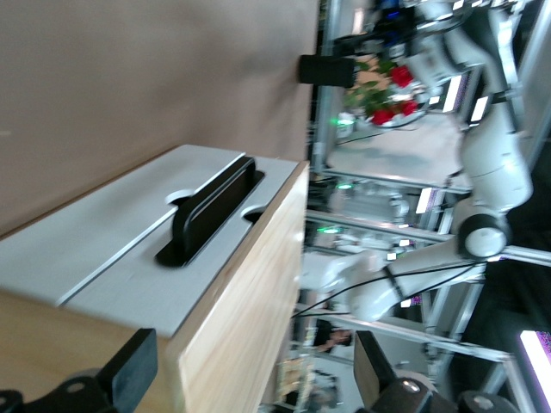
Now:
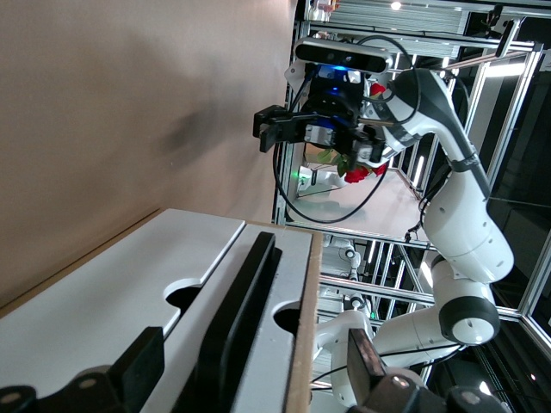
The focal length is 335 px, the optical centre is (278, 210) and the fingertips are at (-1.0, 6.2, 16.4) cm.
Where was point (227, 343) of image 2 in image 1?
[190, 215]
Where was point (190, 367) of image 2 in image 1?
[171, 237]
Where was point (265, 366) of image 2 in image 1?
[224, 239]
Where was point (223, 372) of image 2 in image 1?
[187, 234]
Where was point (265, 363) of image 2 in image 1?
[225, 238]
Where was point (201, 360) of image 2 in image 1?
[173, 226]
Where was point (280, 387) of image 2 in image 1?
[229, 251]
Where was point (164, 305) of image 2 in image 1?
[164, 206]
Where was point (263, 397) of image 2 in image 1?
[216, 254]
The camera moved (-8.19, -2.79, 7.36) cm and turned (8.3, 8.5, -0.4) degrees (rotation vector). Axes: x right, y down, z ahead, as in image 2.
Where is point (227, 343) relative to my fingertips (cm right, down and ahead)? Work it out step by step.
In image 1: (190, 215)
Lens distortion: small
Corrected for the turn = (190, 215) rotated by (-8.3, -8.5, 0.4) degrees = (132, 265)
Shift in x = 132 - 227 = -95 px
Pixels from centre = 132 - 278 = -146 px
Depth = (focal length * move right - pixels from centre * move ahead) / shift = (335 * (-8.19) - (-146) * 7.36) / (-95) = (-2743.65 - (-1074.56)) / (-95) = -1669.09 / (-95) = 17.6 cm
Right of the camera = (x - centre x) * depth / focal length = (227 - 278) * 17.6 / 335 = -2.7 cm
Down from the camera = (y - centre y) * depth / focal length = (343 - 210) * 17.6 / 335 = 7.0 cm
From the fingertips = (right, down, depth) - fingertips = (-2.7, 7.0, 17.6) - (-1.0, 6.2, 16.4) = (-1.7, 0.8, 1.2) cm
If I closed now, would that point be between the fingertips? maybe
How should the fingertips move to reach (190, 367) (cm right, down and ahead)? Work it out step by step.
In image 1: (171, 237)
Lens distortion: small
Corrected for the turn = (171, 237) rotated by (-8.3, -8.5, 0.4) degrees = (109, 289)
Shift in x = 109 - 190 = -81 px
Pixels from centre = 109 - 278 = -169 px
Depth = (focal length * move right - pixels from centre * move ahead) / shift = (335 * (-8.19) - (-169) * 7.36) / (-81) = (-2743.65 - (-1243.84)) / (-81) = -1499.81 / (-81) = 18.5 cm
Right of the camera = (x - centre x) * depth / focal length = (190 - 278) * 18.5 / 335 = -4.9 cm
Down from the camera = (y - centre y) * depth / focal length = (367 - 210) * 18.5 / 335 = 8.7 cm
From the fingertips = (right, down, depth) - fingertips = (-4.9, 8.7, 18.5) - (-1.0, 6.2, 16.4) = (-3.9, 2.5, 2.1) cm
If I closed now, would that point be between the fingertips? no
